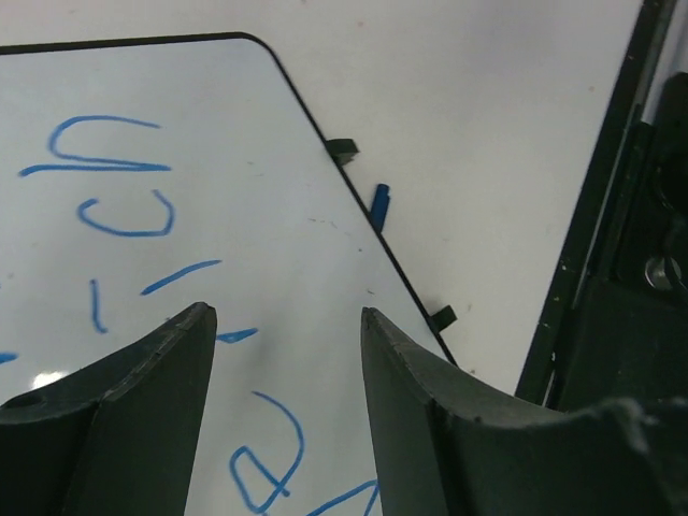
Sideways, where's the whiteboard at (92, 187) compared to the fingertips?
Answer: 0.11 m to the left
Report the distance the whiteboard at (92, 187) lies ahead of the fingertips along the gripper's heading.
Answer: 0.12 m
